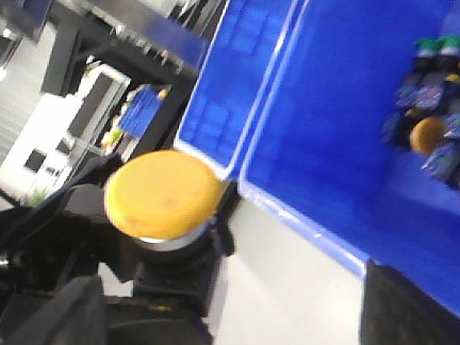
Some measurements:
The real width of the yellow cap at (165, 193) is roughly 38 mm.
